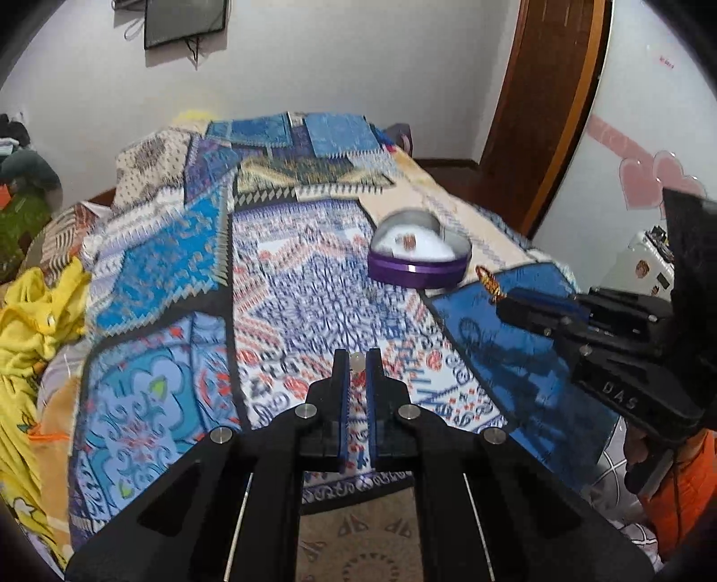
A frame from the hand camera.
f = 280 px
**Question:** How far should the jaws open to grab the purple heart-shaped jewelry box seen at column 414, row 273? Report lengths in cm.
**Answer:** I'd estimate 9.4 cm.

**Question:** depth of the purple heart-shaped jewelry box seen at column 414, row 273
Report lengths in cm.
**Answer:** 24.0 cm or so.

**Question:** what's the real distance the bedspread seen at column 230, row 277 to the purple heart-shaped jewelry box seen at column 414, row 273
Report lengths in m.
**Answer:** They're about 0.166 m apart.

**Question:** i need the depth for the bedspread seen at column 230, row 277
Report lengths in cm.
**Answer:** About 22.9 cm.

